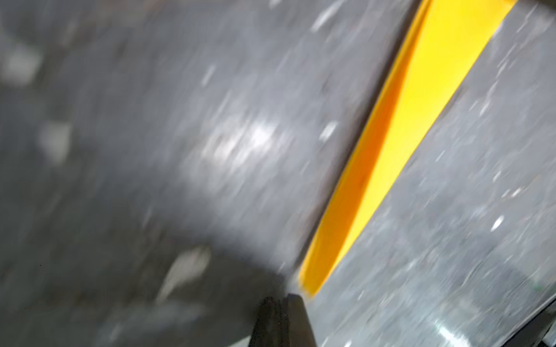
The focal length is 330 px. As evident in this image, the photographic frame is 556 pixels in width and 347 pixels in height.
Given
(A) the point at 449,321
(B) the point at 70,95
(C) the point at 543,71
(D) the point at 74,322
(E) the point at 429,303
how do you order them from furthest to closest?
(A) the point at 449,321
(E) the point at 429,303
(C) the point at 543,71
(D) the point at 74,322
(B) the point at 70,95

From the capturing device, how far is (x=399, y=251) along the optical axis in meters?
0.13

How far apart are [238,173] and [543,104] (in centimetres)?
14.0

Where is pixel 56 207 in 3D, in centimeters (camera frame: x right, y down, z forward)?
(-3.7, 0.5, 5.7)

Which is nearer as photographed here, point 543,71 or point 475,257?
point 543,71

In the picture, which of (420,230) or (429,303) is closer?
(420,230)

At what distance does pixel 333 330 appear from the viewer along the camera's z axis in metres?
0.13

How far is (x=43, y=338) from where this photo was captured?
0.222 ft

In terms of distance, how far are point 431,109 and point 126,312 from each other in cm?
9.2

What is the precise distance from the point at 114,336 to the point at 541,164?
195 mm

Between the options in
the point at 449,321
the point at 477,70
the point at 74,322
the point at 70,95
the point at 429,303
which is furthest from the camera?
the point at 449,321

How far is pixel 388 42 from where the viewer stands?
0.249ft

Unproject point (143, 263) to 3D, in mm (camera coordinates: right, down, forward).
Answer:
(-28, 17, 71)

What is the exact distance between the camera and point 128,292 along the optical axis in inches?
2.85

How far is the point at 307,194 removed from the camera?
0.09 metres

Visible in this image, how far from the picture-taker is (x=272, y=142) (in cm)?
7.3

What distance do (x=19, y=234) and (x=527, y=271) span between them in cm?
29.5

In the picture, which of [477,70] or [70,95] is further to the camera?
[477,70]

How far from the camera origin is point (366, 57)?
0.07m

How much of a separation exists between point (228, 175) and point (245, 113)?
1.3cm

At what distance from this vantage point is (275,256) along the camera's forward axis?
0.09 metres

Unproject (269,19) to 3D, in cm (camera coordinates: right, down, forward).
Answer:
(-0.2, -2.7, 5.9)
